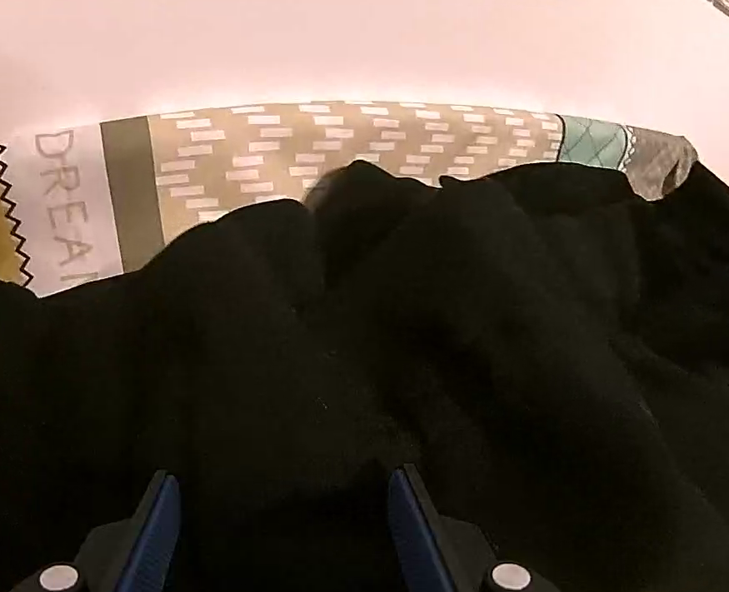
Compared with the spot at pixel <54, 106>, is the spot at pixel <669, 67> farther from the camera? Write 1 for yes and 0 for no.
1
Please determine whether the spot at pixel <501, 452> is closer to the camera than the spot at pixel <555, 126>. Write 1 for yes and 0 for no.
1
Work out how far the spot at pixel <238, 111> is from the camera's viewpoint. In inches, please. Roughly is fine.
9
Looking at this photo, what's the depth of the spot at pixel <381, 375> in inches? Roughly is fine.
6
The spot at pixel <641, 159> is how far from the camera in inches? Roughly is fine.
14
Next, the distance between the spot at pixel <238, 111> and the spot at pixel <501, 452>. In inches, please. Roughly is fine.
7
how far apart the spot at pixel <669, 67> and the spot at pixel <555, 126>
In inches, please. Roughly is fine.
6
